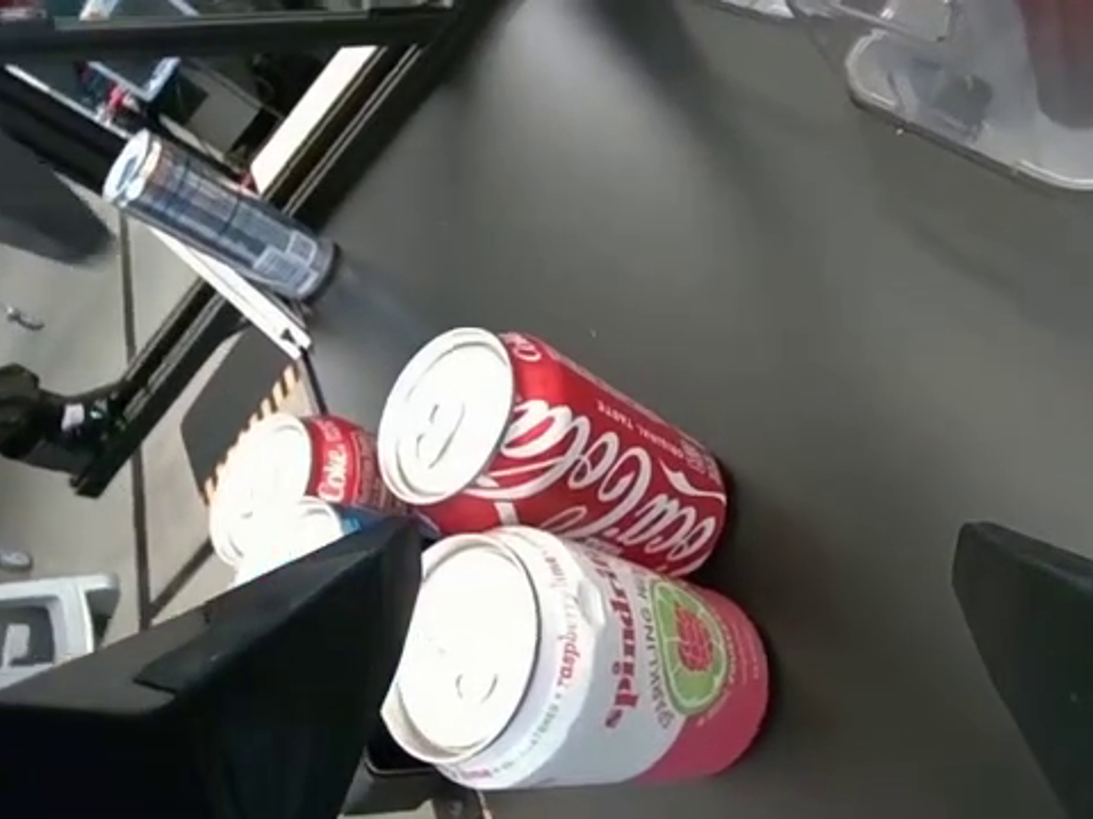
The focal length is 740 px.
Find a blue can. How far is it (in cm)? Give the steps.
Position in the image: (165, 185)
Endpoints: (205, 250), (240, 186)
Span in the image = √((240 - 205)² + (250 - 186)²) = 73 px
Actual span ≈ 4.9 cm
Depth = focal length × actual span / span in the image = 740 × 4.9 / 73 = 49.7 cm
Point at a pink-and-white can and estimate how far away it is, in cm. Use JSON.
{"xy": [584, 674], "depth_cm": 17.3}
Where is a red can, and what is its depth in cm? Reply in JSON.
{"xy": [518, 444], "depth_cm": 20.1}
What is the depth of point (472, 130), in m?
0.503
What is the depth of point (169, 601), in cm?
222.8
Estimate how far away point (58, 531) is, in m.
2.906
